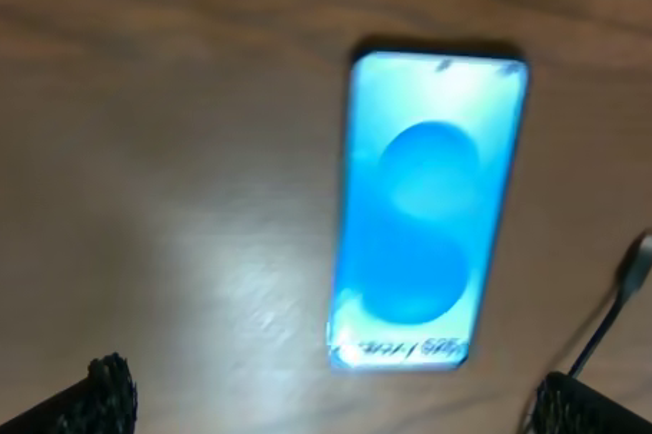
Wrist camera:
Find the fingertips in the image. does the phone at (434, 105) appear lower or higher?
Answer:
In the image, the phone at (434, 105) appears higher than the fingertips.
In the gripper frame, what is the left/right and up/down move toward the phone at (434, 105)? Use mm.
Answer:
That's 42 millimetres to the right and 37 millimetres up.
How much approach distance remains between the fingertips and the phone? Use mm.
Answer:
The phone is 127 millimetres ahead.
